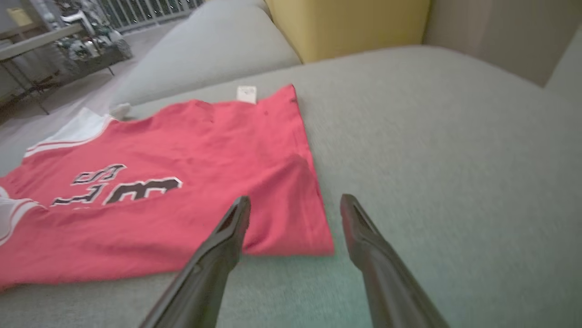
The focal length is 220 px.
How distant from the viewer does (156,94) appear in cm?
59.3

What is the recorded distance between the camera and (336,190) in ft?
0.68

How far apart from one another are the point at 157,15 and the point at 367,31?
4027mm

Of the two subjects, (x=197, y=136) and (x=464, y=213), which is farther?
(x=197, y=136)

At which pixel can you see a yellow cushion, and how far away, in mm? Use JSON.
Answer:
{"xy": [345, 28], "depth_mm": 542}

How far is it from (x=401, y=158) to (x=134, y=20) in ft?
14.78

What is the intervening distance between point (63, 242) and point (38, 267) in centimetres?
2.7

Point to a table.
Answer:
(36, 41)

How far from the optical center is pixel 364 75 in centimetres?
36.3

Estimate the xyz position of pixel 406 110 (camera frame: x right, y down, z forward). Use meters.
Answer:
(0.143, -0.066, 0.277)

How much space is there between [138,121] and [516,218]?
1.403 feet

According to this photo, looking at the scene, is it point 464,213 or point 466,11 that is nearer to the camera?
point 464,213

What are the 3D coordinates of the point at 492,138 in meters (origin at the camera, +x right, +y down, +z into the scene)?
(0.207, -0.027, 0.227)

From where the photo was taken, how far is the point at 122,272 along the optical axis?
6.98 inches

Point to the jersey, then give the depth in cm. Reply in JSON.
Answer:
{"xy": [181, 181], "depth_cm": 23.1}

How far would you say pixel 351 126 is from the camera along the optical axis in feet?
0.88

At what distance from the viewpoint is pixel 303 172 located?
0.19 metres

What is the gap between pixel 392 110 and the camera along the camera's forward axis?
281 mm

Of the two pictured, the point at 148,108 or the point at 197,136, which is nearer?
the point at 197,136

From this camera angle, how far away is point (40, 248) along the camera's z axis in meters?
0.20
